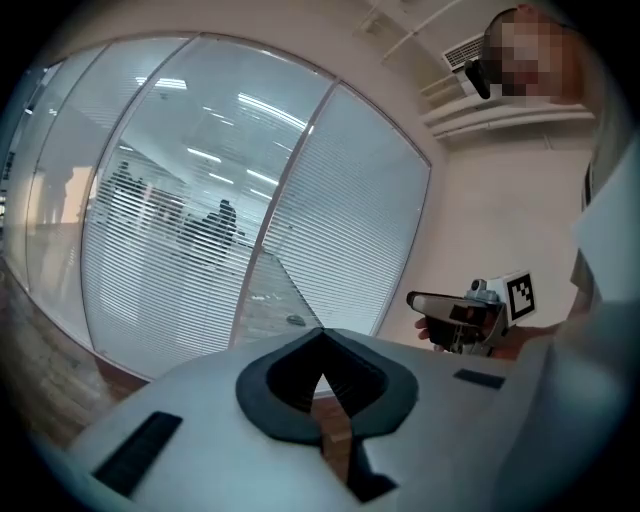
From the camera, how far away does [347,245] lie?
94.2cm

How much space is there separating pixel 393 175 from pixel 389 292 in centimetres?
93.1

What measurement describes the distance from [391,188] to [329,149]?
1.758 feet

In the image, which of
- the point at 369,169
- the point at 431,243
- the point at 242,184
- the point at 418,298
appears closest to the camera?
the point at 418,298

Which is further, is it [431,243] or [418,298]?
[431,243]

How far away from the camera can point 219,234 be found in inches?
25.45

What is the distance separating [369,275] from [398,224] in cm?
46.3

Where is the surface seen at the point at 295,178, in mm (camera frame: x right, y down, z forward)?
(-132, -410, 748)

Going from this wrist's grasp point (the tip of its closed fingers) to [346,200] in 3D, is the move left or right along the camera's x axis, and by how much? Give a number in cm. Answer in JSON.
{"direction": "right", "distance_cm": 15.2}

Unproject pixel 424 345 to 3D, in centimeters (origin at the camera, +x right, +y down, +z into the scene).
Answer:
(93.5, 81.2, 108.3)

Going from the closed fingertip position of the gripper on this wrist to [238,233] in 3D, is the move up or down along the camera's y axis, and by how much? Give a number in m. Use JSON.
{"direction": "up", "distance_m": 0.160}

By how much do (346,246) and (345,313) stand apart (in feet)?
1.577

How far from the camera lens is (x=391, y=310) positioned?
1.220 metres

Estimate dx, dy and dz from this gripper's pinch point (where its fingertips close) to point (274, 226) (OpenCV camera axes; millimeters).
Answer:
(-243, -202, 640)

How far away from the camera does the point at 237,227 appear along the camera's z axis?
0.677 m

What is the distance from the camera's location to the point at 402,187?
3.430 ft

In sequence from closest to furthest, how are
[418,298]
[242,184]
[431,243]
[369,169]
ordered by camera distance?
[418,298], [242,184], [369,169], [431,243]

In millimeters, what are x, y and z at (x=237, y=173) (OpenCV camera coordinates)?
(-404, -401, 632)

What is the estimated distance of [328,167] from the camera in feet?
2.640

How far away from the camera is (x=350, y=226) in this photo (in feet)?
3.041

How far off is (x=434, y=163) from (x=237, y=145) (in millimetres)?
1699

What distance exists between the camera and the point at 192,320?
0.638 meters

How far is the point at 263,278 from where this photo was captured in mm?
769

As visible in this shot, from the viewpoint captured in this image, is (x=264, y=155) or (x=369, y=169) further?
(x=369, y=169)

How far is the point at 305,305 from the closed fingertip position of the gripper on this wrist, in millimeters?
831

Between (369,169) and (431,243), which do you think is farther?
(431,243)

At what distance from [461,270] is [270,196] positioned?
5.161ft
